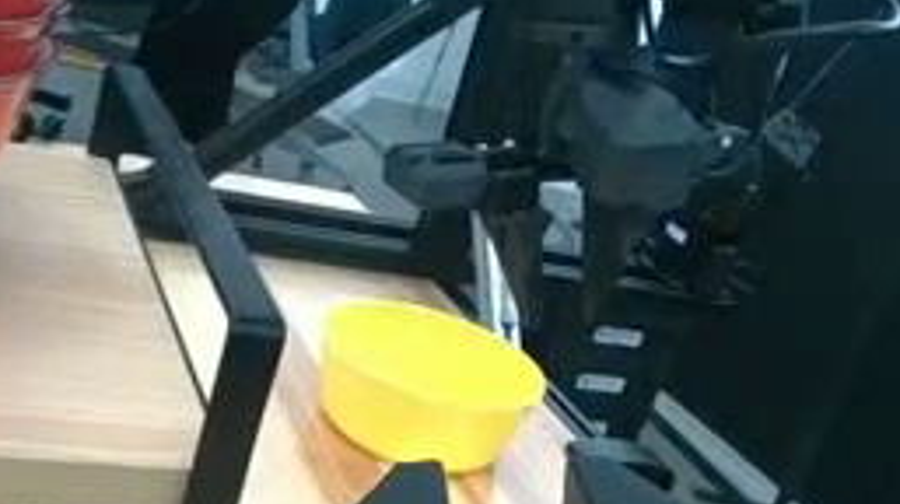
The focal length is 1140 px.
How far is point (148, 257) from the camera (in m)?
0.315
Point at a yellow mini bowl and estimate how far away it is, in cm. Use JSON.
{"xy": [421, 348], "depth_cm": 62.7}
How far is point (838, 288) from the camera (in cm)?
258.9
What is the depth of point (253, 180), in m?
0.881
